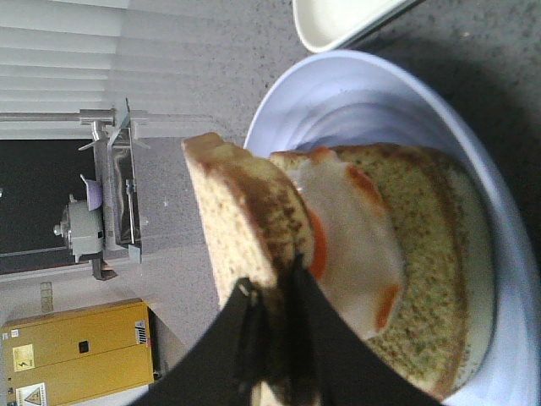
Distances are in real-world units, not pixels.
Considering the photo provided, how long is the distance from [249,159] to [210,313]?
0.389 meters

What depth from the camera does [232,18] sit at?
37.1 cm

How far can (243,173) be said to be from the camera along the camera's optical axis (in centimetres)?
11.3

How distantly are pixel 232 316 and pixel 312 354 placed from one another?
0.021 meters

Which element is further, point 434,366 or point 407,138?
point 407,138

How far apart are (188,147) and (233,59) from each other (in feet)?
0.832

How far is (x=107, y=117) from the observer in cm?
112.5

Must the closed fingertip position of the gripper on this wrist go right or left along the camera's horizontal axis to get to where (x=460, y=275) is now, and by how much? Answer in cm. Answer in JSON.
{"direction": "right", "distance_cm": 6.3}

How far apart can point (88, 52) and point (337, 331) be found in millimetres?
1134

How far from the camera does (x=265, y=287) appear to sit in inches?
4.00

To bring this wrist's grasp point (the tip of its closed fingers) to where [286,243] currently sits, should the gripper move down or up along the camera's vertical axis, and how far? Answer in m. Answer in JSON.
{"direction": "up", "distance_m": 0.019}

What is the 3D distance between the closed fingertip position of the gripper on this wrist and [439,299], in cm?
6.8

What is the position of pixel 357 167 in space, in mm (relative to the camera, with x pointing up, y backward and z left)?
(12, -184, -39)

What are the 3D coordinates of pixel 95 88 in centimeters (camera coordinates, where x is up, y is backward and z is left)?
(31.9, -127.6, 52.3)

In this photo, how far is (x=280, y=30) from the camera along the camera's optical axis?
29.5 cm

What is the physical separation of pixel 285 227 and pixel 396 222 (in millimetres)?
73

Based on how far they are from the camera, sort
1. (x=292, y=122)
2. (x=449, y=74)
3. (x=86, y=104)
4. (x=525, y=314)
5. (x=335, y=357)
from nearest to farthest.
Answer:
1. (x=335, y=357)
2. (x=525, y=314)
3. (x=449, y=74)
4. (x=292, y=122)
5. (x=86, y=104)

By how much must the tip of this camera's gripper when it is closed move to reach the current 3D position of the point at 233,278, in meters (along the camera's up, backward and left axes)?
(0.007, -0.007, 0.013)

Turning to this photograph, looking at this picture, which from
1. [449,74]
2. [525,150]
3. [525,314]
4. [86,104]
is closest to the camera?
[525,314]

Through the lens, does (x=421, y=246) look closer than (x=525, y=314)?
No

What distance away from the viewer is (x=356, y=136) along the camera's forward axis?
0.225 meters

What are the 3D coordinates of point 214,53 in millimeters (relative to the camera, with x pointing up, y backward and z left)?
(140, -418, 54)

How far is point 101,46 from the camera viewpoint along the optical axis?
3.371 feet

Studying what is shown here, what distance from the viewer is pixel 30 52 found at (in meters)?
0.999

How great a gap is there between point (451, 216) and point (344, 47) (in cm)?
11.7

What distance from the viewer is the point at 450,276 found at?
0.478 ft

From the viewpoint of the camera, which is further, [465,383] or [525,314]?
[465,383]
